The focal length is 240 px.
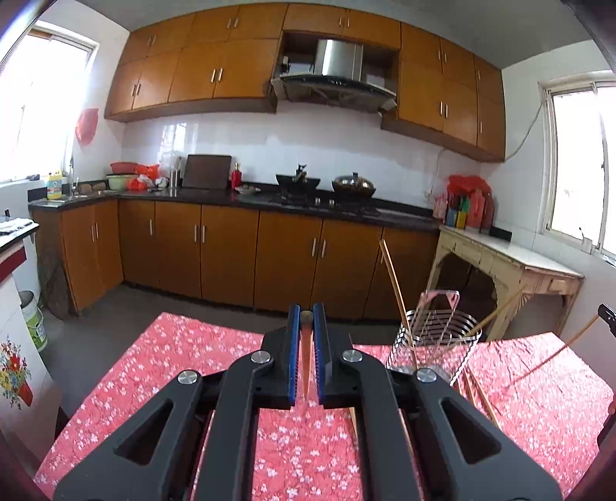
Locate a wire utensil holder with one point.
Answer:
[435,343]

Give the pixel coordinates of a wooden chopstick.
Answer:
(307, 347)

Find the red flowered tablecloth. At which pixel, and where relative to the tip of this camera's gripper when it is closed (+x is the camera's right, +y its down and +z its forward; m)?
(173, 358), offset (-0.218, 0.142, 0.184)

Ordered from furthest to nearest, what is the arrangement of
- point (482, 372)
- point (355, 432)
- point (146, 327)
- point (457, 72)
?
1. point (457, 72)
2. point (146, 327)
3. point (482, 372)
4. point (355, 432)

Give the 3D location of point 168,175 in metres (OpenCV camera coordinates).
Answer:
(-1.201, -0.641, 1.721)

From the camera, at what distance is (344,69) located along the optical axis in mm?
1314

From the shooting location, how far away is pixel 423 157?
70.05 inches

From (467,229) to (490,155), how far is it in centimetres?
70.4

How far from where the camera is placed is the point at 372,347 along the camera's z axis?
43.5 cm

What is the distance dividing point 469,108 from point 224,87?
6.107 feet

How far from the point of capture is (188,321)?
418 millimetres

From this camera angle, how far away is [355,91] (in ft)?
4.241

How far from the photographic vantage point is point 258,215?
1357mm

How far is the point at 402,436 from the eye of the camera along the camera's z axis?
1.65 inches

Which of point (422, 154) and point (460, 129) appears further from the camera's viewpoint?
point (422, 154)

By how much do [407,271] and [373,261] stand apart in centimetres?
25.5

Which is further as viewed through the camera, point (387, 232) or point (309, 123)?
point (309, 123)

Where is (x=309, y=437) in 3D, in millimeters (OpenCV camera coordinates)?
(2, 237, 232)

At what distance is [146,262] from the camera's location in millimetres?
1440

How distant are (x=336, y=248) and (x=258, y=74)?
4.282 ft
